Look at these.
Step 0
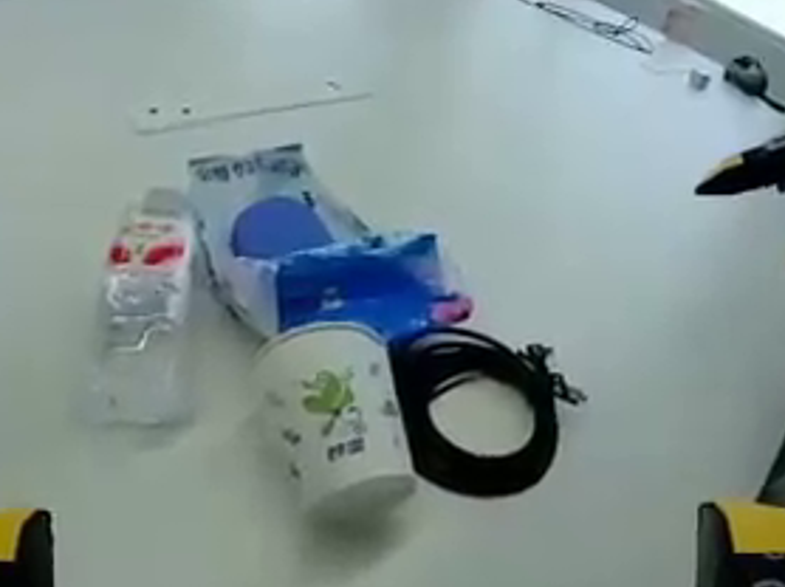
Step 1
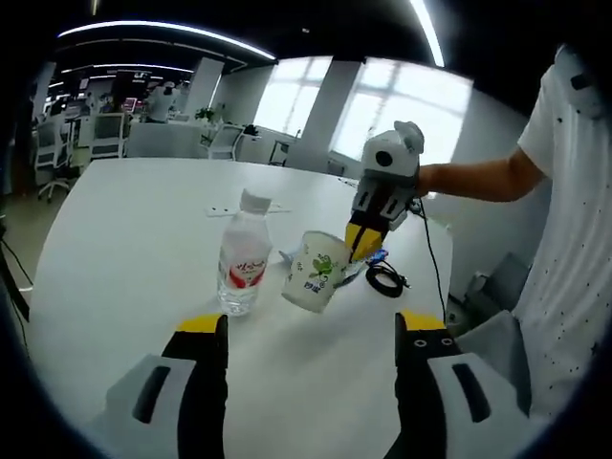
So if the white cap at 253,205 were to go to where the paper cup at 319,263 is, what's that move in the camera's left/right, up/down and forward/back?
Right by 6.8cm, down by 6.2cm, forward by 1.7cm.
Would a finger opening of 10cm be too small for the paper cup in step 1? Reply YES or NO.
NO.
